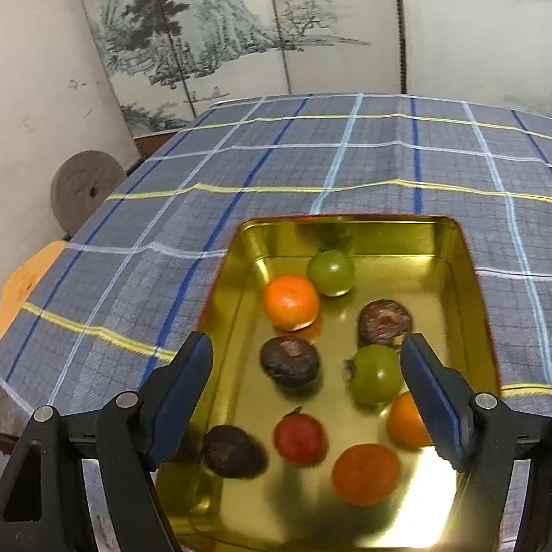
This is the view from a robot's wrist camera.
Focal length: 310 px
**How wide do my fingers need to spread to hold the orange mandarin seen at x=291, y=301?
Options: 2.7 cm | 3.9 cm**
3.9 cm

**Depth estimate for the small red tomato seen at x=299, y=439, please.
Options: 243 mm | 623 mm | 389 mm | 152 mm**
152 mm

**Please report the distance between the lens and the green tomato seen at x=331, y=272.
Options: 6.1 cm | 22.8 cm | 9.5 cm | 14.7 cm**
22.8 cm

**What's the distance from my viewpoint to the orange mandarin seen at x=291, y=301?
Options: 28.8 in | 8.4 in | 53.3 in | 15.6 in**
8.4 in

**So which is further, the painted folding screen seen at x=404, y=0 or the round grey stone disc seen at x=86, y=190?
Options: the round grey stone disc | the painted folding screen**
the round grey stone disc

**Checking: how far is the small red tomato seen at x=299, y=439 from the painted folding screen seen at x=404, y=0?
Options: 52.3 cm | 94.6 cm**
94.6 cm

